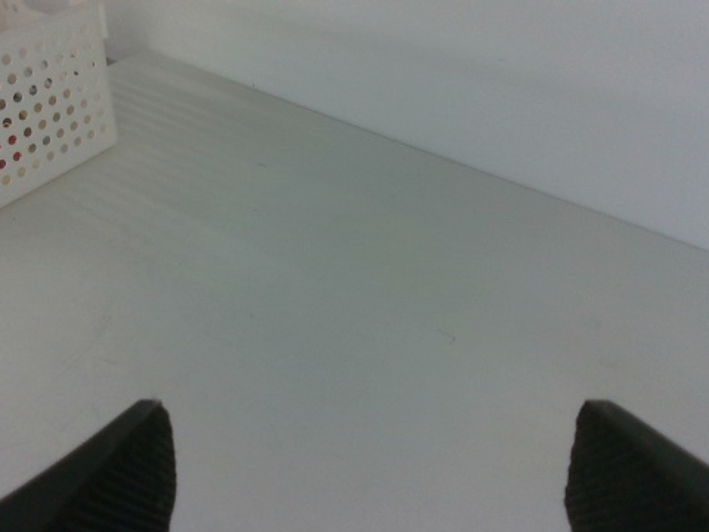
What's the distance from my viewpoint to the spot at pixel (144,473)? [centimetres] Tell me briefly.
Roughly 10.0 cm.
How far away does the spot at pixel (644,265) sit from the point where this was shot? [centimetres] Answer in a sentence.
That's 55.5 cm.
I need to know which is nearer the camera, the spot at pixel (219,455) or the spot at pixel (495,84). Answer in a sentence.
The closer one is the spot at pixel (219,455).
Compared to the spot at pixel (662,494), how much farther from the lens is the spot at pixel (164,358)? [centimetres] Answer in a sentence.
I'd say 38.2 cm.
